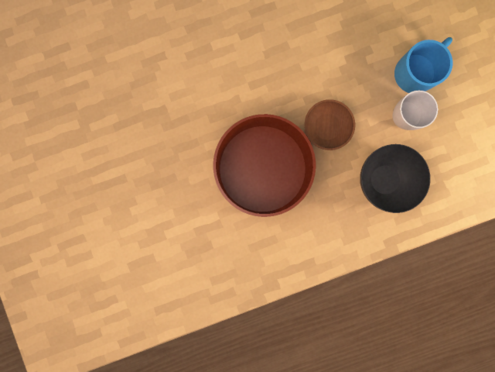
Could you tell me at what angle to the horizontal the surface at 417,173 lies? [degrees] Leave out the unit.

60

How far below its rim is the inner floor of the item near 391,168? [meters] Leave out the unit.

0.05

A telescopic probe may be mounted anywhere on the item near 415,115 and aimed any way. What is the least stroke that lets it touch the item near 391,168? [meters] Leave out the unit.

0.03

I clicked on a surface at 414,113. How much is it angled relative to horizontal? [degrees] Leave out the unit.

0

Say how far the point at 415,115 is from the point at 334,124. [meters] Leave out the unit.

0.14

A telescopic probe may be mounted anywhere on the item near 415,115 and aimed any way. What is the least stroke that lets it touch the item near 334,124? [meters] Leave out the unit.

0.07

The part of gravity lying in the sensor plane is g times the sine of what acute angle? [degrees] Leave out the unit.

2

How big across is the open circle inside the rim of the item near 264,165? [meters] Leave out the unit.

0.15

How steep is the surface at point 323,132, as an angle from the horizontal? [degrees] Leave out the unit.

0

